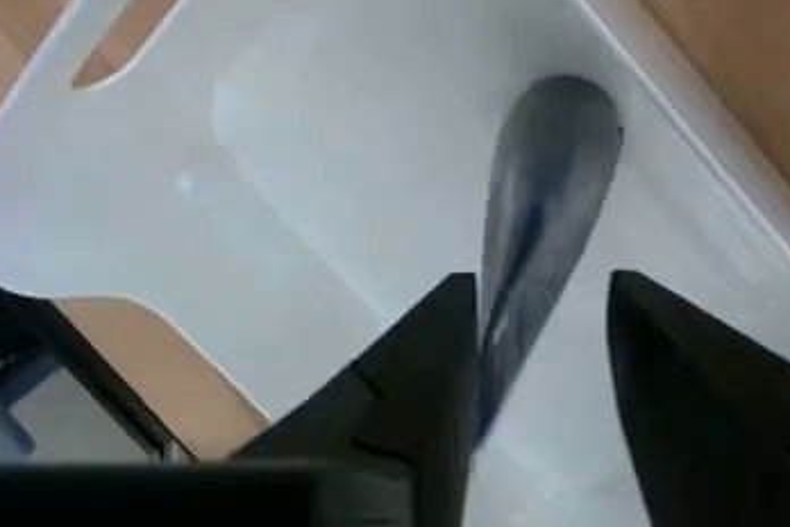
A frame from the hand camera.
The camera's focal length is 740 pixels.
does the tool need to go right to center on the white tray at (309, 123)
Format: JSON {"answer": false}
Along the gripper's pointing direction, how far is the fingertip plane from the white tray at (309, 123) in cm? Format: JSON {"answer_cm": 11}
